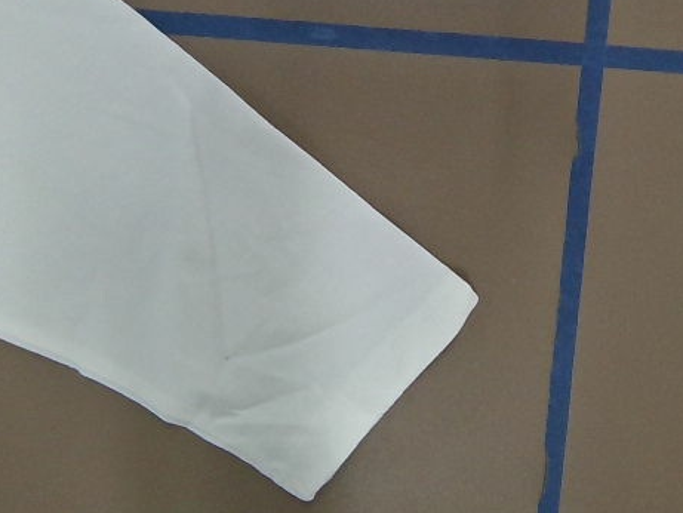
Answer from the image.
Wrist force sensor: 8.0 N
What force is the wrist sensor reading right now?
The wrist force sensor reads 8.0 N.
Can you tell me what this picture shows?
A piece of white cloth, possibly part of a garment, lies flat on a brown surface marked with crossing strips of blue tape.
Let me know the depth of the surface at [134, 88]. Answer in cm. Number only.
30.4
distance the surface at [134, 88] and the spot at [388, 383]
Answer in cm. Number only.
17.4
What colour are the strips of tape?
The strips of tape are blue.
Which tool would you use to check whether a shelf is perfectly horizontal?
A spirit level
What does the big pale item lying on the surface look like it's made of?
It looks like it's made of fabric.
